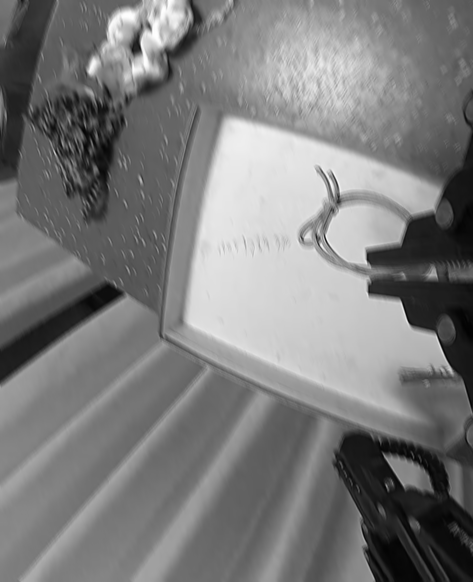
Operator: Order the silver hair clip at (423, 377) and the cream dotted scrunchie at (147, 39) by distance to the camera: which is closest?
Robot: cream dotted scrunchie
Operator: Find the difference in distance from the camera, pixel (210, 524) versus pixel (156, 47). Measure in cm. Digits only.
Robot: 10.8
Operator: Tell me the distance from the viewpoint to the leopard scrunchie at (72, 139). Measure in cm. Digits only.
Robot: 27.8
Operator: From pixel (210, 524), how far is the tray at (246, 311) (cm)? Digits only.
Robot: 25.0
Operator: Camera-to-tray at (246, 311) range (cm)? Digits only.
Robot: 29.8
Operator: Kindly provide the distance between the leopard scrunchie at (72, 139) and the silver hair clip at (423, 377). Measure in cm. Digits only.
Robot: 38.2
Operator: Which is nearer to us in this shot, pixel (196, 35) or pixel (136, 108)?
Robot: pixel (196, 35)
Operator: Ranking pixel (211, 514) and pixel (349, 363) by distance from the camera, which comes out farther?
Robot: pixel (211, 514)
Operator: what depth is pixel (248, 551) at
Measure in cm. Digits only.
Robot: 33.3
